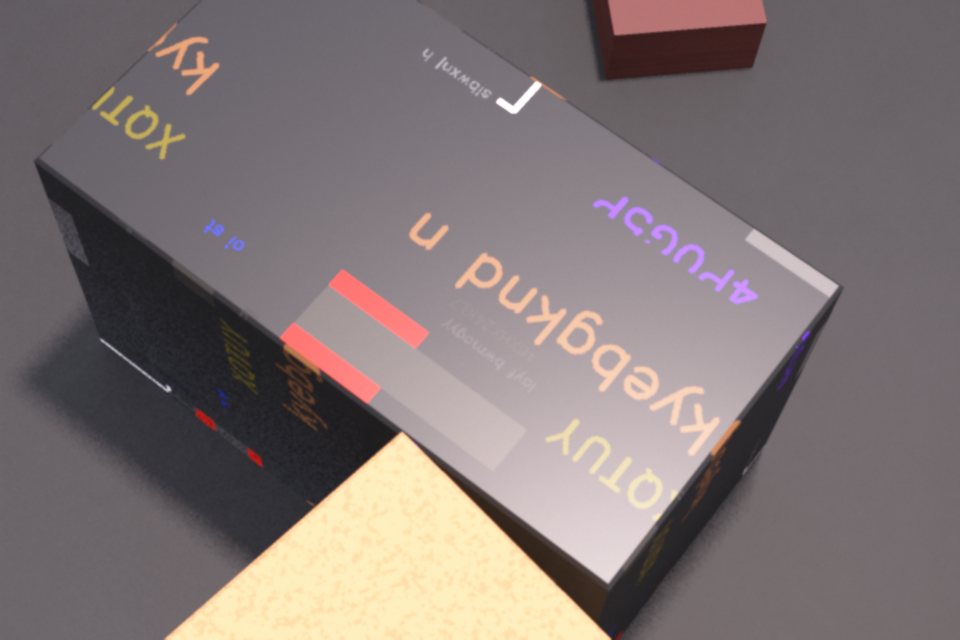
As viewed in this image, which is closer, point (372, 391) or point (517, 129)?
point (372, 391)

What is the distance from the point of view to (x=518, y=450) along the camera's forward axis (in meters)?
0.299

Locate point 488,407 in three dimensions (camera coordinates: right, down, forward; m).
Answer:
(0.001, 0.015, 0.302)

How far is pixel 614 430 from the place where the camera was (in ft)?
0.987

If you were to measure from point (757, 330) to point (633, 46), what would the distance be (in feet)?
0.402

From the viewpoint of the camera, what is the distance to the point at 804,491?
383mm

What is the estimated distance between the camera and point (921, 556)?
1.241 feet

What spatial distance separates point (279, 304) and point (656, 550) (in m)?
0.079

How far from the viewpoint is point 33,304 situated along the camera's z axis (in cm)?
39.5

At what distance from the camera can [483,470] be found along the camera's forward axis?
0.297 meters

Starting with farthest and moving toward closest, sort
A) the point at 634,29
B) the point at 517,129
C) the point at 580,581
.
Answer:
the point at 634,29 > the point at 517,129 > the point at 580,581

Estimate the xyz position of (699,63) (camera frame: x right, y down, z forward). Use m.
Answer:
(0.051, -0.060, 0.423)

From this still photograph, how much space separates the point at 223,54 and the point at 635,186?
79 mm

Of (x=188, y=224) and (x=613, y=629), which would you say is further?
(x=613, y=629)

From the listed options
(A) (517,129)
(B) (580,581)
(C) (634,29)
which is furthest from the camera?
(C) (634,29)

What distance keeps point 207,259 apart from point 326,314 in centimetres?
2.3

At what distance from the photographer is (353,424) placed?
0.313m

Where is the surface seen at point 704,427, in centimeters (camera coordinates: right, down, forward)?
(3.7, 1.8, 30.2)

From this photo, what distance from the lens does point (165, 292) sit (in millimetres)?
328

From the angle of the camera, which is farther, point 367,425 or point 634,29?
point 634,29

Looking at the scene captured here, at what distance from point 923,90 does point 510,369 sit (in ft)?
0.556

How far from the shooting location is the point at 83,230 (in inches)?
13.09

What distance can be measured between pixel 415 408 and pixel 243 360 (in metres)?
0.042
